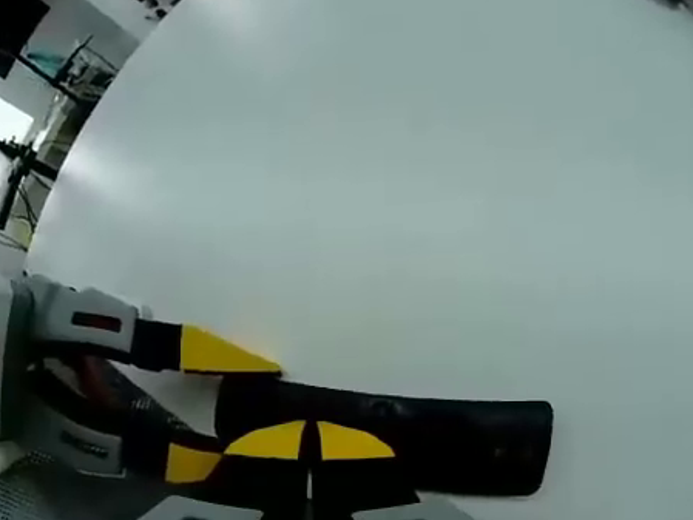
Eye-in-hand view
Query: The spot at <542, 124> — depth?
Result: It's 14.7 centimeters away.
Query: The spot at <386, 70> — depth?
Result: It's 20.3 centimeters away.
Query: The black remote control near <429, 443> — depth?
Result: It's 10.9 centimeters away.
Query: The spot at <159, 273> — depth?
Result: It's 22.4 centimeters away.
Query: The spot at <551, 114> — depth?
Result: It's 14.5 centimeters away.
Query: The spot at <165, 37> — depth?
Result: It's 52.1 centimeters away.
